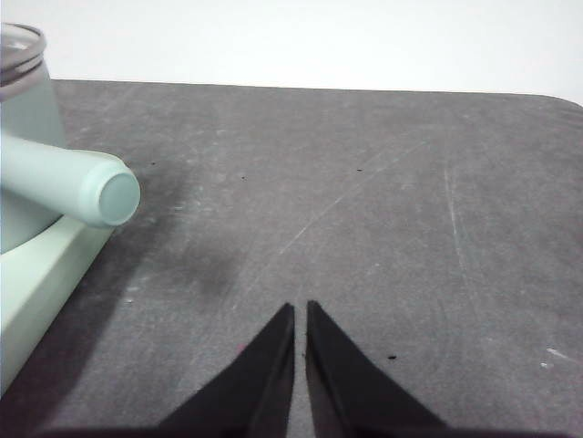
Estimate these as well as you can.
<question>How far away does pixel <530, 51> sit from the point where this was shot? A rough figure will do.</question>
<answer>26 inches.</answer>
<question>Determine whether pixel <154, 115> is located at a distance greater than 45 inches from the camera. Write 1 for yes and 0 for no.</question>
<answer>0</answer>
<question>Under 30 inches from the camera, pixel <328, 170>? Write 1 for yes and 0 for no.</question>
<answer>1</answer>
